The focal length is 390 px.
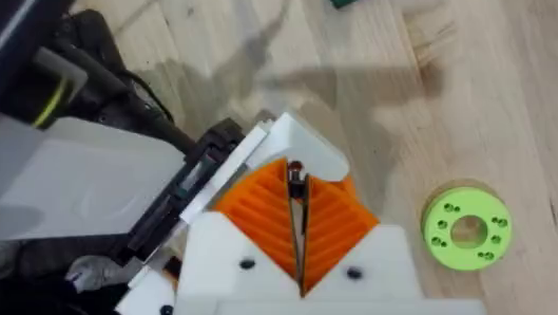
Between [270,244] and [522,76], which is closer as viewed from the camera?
[270,244]

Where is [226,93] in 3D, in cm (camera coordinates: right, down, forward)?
(-5.5, -6.7, 40.9)

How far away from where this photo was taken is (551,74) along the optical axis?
37.1 centimetres

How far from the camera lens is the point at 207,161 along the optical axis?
0.709 feet

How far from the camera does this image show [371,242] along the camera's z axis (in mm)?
146

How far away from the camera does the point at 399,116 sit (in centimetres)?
39.4

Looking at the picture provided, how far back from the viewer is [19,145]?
136 millimetres

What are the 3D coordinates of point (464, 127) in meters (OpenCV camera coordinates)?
(0.193, -0.031, 0.389)

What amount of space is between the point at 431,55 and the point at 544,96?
12.3cm

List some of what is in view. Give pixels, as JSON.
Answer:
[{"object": "small dark screw", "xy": [294, 181]}]

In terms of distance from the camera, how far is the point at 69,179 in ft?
0.528

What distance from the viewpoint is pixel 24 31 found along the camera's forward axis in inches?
4.20

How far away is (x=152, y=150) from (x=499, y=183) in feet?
1.180

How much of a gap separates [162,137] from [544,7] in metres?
0.378

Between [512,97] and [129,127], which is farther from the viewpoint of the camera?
[512,97]

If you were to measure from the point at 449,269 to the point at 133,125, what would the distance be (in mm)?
365

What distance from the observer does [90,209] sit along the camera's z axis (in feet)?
0.593

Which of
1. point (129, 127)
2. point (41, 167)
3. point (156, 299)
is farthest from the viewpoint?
point (156, 299)
